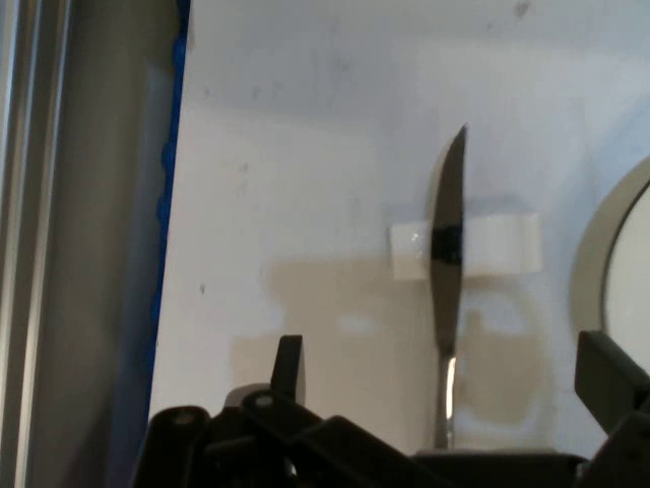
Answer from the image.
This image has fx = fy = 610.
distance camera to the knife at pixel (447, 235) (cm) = 32.4
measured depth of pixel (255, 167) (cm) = 36.1
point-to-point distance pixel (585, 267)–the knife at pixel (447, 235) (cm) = 7.1
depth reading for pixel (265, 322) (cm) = 36.2
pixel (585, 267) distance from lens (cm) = 31.6
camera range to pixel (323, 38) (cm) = 34.8
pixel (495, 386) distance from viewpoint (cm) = 32.9
